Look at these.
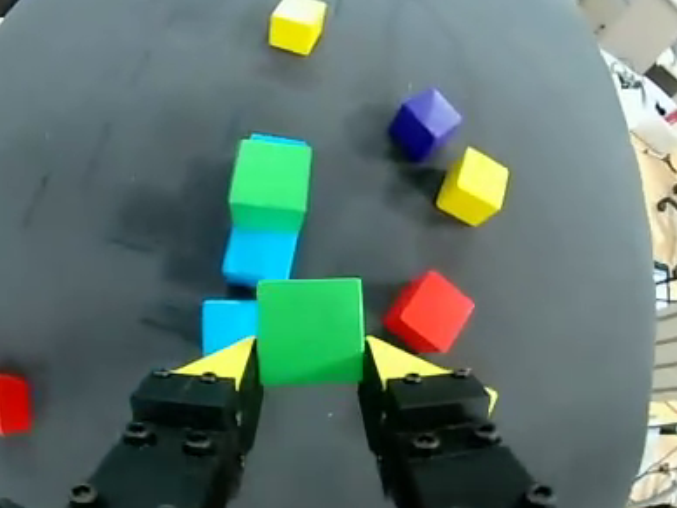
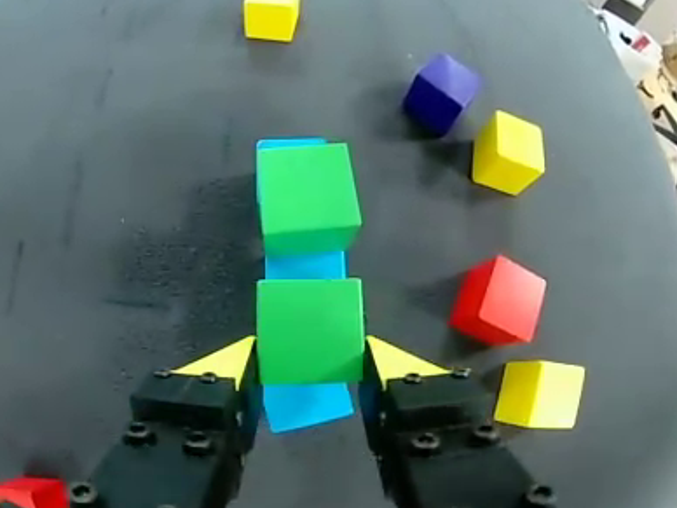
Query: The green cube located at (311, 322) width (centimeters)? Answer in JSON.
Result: {"value_cm": 3}
